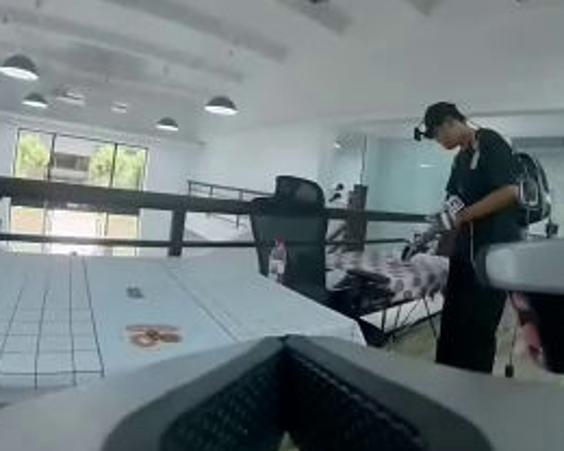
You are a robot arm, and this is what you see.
Next, the distance between pixel (x=137, y=76) and pixel (x=398, y=321). I need it in m. -> Estimated: 5.99 m.
Next, the distance between pixel (x=14, y=48) and pixel (x=131, y=40). I need it in m. -> Estimated: 2.17 m.
Next, the distance between pixel (x=116, y=48) and pixel (x=365, y=57). I need it in m. -> Estimated: 4.05 m.
Estimate the distance between the camera and pixel (x=137, y=76). I need it in m. -> 5.58 m.
